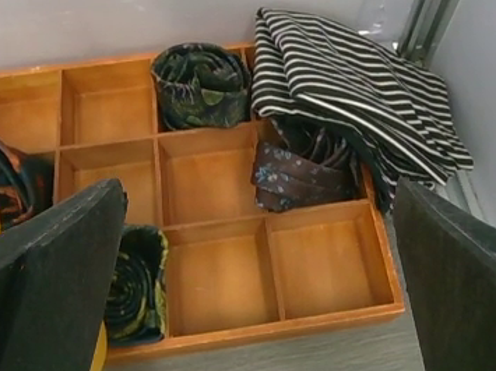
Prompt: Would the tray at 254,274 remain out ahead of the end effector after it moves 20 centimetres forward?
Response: nope

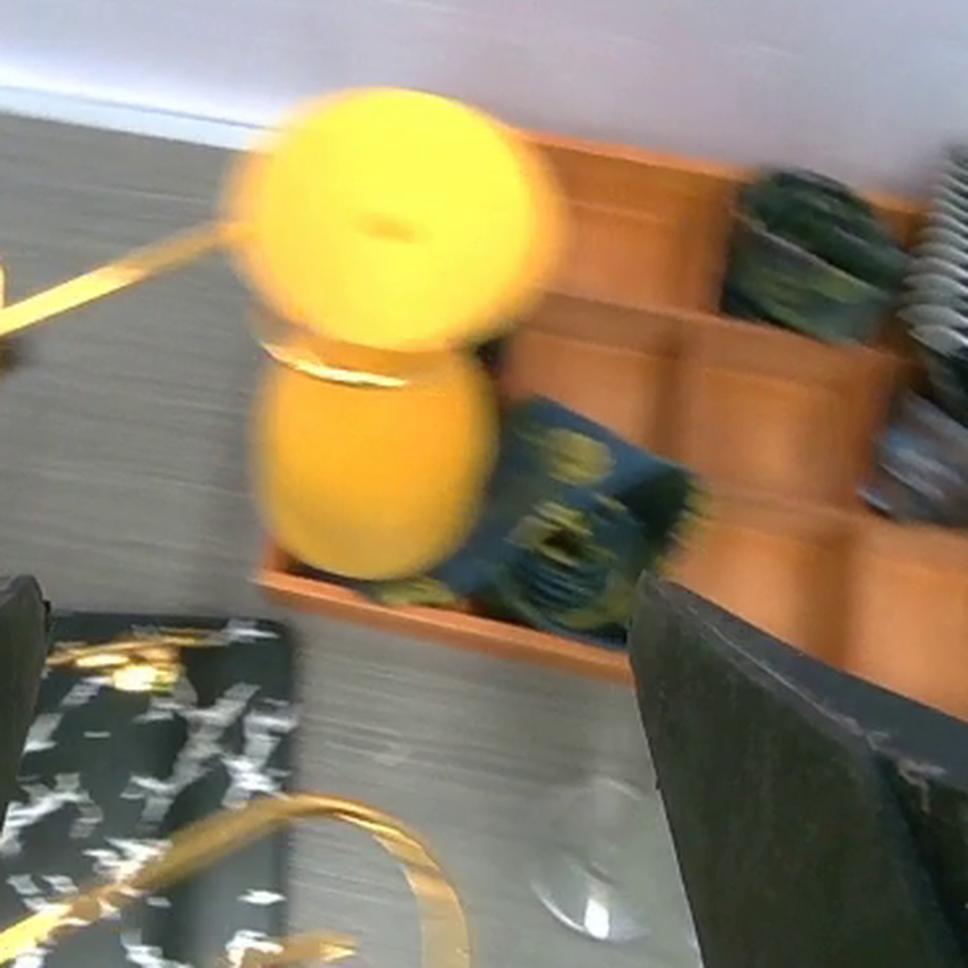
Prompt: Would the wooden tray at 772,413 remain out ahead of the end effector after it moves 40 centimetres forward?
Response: nope

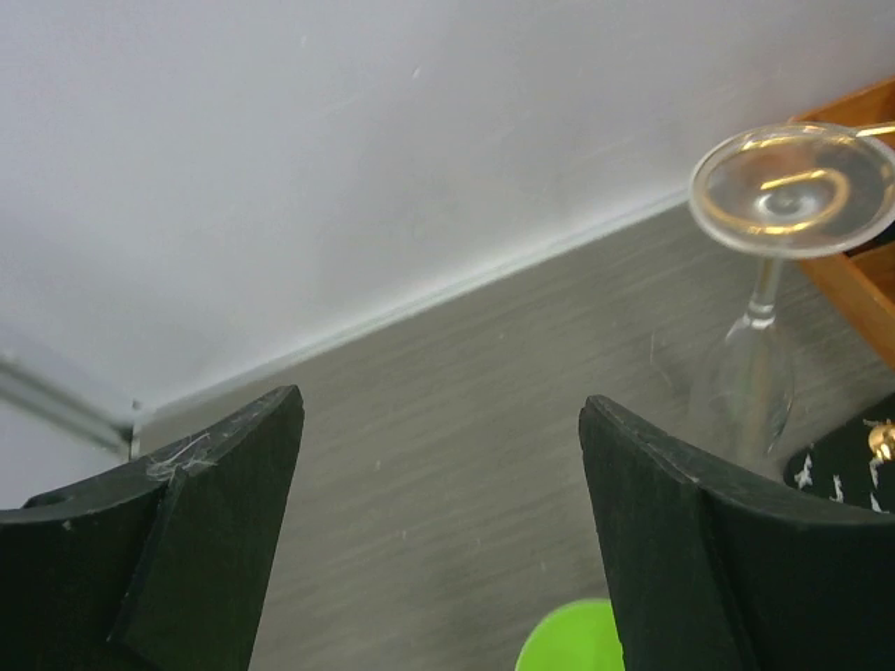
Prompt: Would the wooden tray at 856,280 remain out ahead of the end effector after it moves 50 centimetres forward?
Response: nope

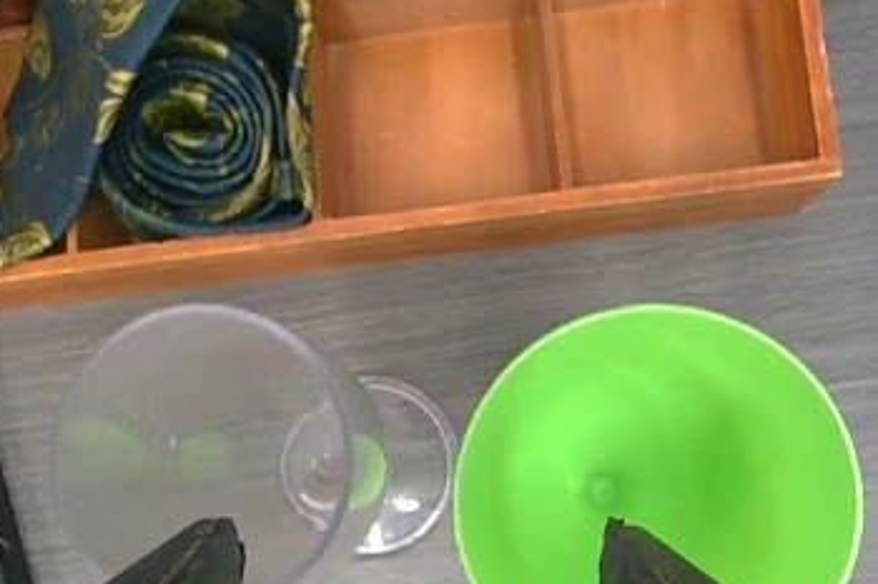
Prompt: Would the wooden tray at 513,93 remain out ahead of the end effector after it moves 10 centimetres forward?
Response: yep

